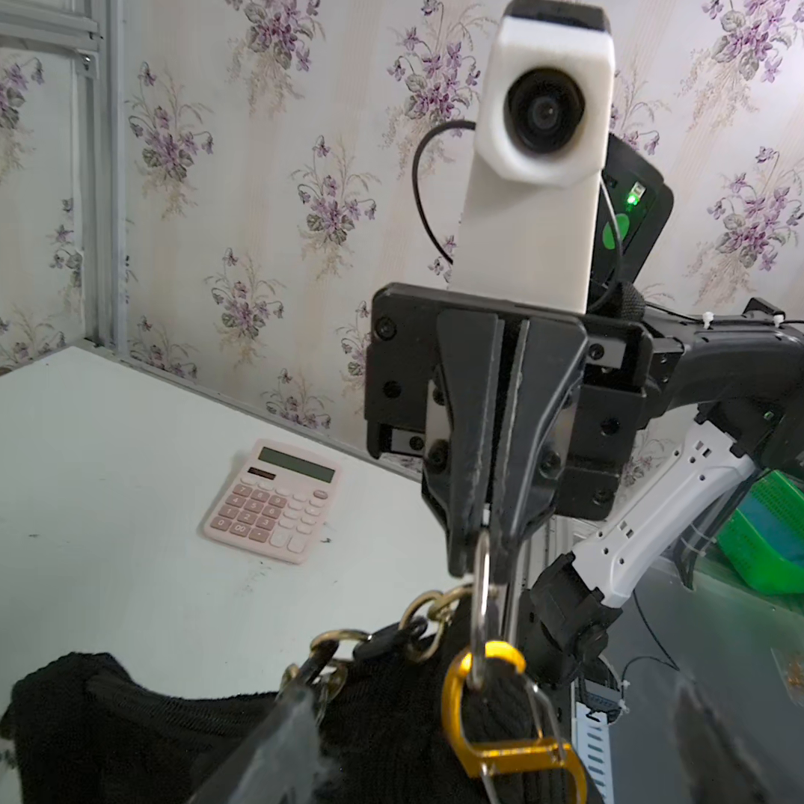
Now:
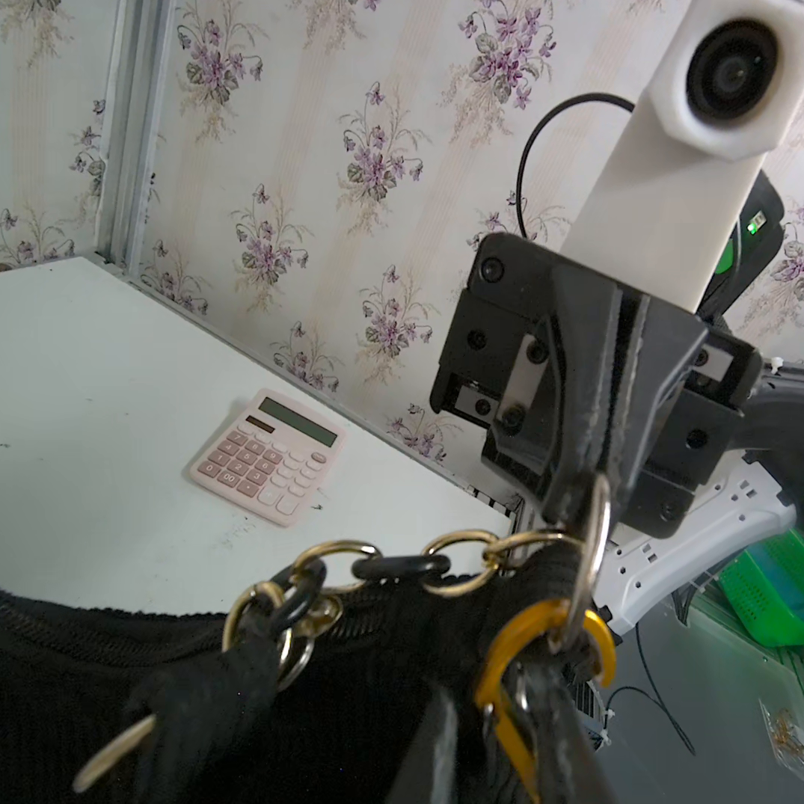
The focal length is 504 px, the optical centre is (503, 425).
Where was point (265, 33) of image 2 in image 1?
[210, 109]
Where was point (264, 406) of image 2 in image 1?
[263, 455]
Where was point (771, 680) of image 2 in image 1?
[781, 628]
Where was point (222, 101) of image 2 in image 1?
[180, 178]
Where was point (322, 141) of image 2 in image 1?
[279, 199]
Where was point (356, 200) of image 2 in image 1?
[319, 247]
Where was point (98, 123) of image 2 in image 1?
[69, 220]
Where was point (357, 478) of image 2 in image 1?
[357, 508]
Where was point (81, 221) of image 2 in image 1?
[68, 313]
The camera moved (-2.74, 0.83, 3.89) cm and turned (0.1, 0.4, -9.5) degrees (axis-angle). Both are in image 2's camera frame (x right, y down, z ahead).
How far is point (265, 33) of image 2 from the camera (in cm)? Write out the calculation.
In image 1: (210, 109)
Lens distortion: small, but non-square pixels can throw off triangulation
Depth ≈ 63.7 cm
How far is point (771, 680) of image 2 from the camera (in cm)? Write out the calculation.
In image 1: (781, 628)
Lens distortion: small, but non-square pixels can throw off triangulation
Depth ≈ 79.4 cm
